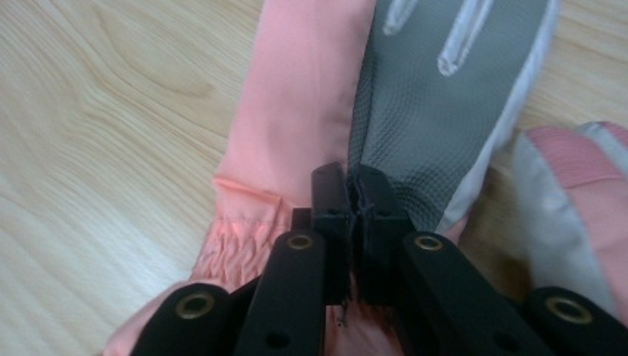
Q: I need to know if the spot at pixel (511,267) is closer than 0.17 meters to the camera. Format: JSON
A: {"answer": true}
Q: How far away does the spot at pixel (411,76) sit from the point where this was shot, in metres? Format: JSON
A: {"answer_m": 0.132}
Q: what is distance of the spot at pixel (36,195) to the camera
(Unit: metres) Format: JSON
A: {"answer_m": 0.147}
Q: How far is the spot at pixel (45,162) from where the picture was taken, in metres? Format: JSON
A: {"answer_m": 0.153}
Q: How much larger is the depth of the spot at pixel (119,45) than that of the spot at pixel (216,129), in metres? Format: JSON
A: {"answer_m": 0.024}
